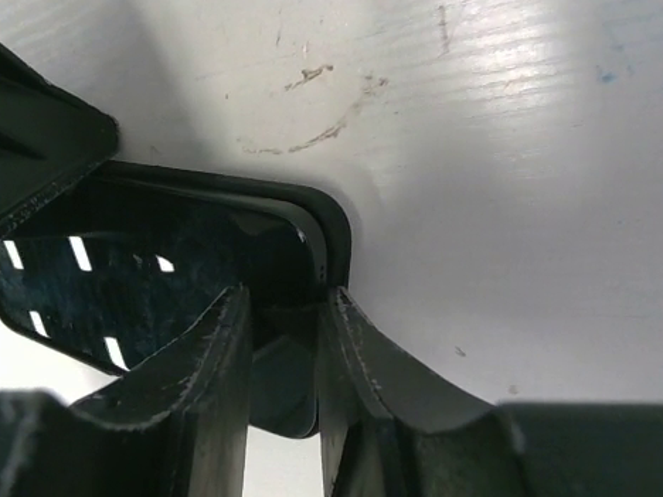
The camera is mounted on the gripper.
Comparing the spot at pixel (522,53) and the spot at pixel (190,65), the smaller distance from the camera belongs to the spot at pixel (522,53).
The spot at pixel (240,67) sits fifteen centimetres from the camera.
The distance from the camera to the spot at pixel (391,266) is fifteen centimetres.
